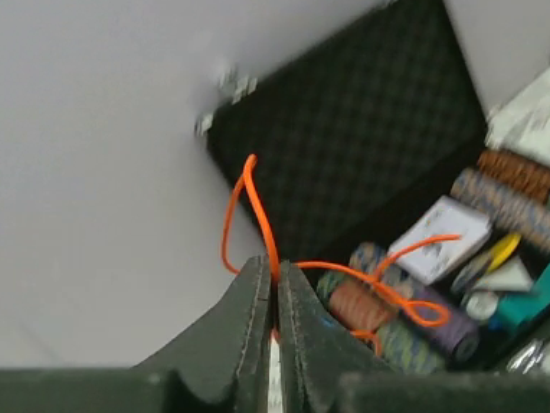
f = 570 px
farther from camera: the surface at (x=339, y=89) or the surface at (x=447, y=317)?
=> the surface at (x=339, y=89)
The surface at (x=540, y=218) is how far from the camera? Report lengths in centimetres.
=> 54.4 cm
Distance between the surface at (x=244, y=53) and the surface at (x=540, y=218) please
Report lengths in centimetres.
=> 33.0 cm
Can you tell how far the surface at (x=428, y=328) is from the camera? Report lengths in centimetres.
=> 50.9 cm
dist the surface at (x=447, y=317) to the surface at (x=317, y=55)? Report lengths in centimetres.
=> 27.8 cm
